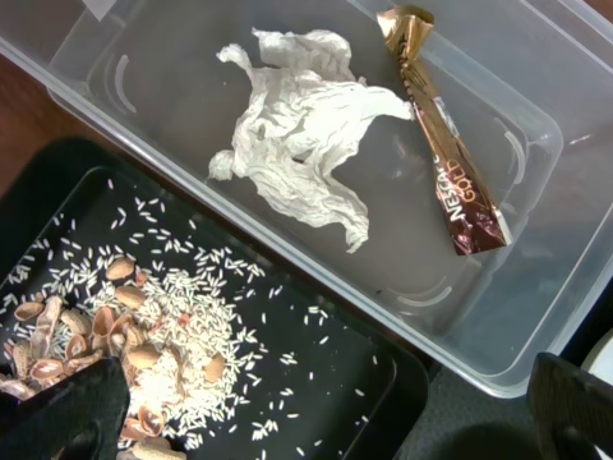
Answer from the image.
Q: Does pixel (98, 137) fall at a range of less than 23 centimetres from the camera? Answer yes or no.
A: No
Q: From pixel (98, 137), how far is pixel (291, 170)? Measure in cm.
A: I get 13.4 centimetres.
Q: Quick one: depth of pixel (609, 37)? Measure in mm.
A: Roughly 198 millimetres from the viewpoint.
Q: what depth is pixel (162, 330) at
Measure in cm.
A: It's 27.3 centimetres away.
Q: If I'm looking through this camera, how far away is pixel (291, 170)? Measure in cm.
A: Pixel (291, 170) sits about 25.6 centimetres away.
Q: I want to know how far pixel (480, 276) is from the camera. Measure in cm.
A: About 28.6 centimetres.
